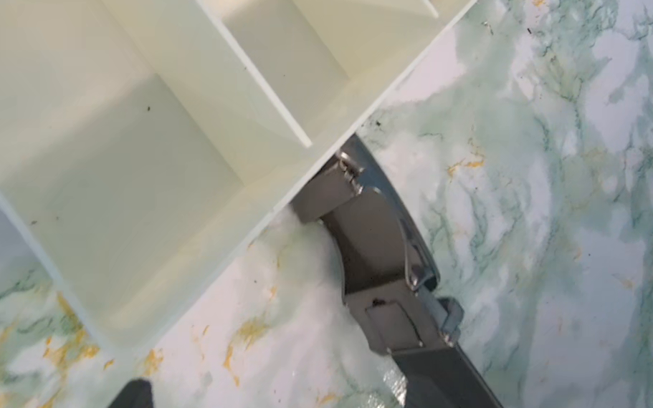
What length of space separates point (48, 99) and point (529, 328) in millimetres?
250

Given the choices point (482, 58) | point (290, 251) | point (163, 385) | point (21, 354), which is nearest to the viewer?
point (21, 354)

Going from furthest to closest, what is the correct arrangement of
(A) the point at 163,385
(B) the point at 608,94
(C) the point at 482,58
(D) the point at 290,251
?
1. (B) the point at 608,94
2. (C) the point at 482,58
3. (D) the point at 290,251
4. (A) the point at 163,385

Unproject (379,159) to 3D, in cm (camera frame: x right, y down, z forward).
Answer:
(2.5, -2.2, 23.9)

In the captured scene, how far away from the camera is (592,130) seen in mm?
323

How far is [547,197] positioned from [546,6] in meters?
0.120

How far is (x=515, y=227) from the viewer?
0.912 feet

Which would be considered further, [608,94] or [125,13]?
[608,94]

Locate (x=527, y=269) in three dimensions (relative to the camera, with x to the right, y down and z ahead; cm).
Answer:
(10.4, 3.0, 27.8)

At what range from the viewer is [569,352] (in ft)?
0.937

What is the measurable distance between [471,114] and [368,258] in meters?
0.115

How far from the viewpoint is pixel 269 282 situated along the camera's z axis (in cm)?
20.3

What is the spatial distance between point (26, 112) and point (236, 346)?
115 mm

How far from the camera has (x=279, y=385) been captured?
7.91 inches

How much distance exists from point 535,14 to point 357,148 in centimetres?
19.3

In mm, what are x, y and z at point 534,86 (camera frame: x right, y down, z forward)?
(123, -68, 302)

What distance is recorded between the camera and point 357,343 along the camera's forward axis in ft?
0.724

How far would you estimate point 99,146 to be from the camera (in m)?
0.173

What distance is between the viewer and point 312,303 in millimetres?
212

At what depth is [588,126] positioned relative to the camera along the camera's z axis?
32.2 cm

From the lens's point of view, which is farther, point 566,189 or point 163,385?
point 566,189

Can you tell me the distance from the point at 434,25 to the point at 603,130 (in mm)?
200

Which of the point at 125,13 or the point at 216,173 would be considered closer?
the point at 125,13
